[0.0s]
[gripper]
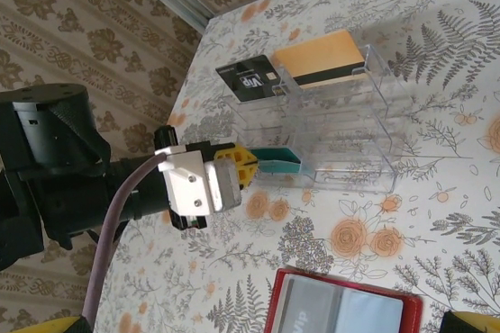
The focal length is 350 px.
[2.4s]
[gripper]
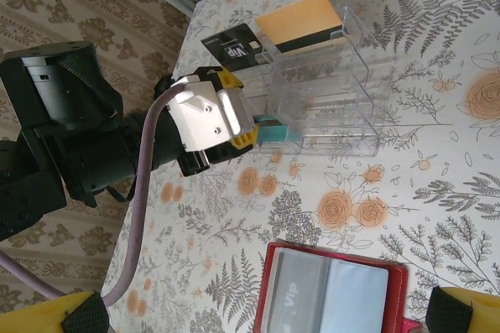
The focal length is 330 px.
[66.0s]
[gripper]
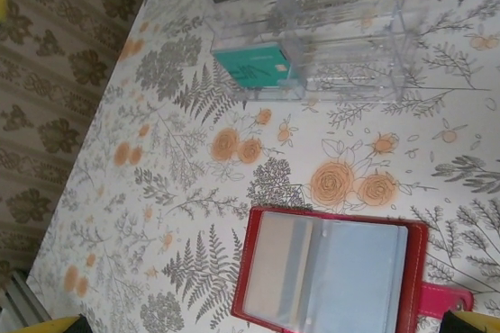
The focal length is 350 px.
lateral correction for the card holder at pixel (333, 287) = Right
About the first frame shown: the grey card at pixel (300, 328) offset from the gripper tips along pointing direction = 19.3 centimetres
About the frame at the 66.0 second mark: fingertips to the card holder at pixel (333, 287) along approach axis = 14.6 centimetres
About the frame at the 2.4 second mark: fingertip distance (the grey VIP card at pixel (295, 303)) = 25.7 centimetres
